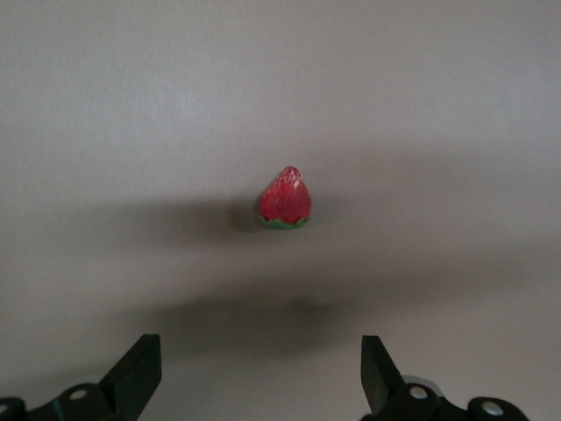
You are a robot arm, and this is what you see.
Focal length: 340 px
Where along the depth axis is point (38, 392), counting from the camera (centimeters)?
Point (38, 392) sits about 20 cm away.

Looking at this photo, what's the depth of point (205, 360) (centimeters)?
I'd say 22 cm.

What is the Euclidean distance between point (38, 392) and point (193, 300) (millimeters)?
Just about 103 mm.

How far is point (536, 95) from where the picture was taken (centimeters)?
25 cm from the camera.

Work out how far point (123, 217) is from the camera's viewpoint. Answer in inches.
The camera is 8 in from point (123, 217).

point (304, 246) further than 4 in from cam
yes

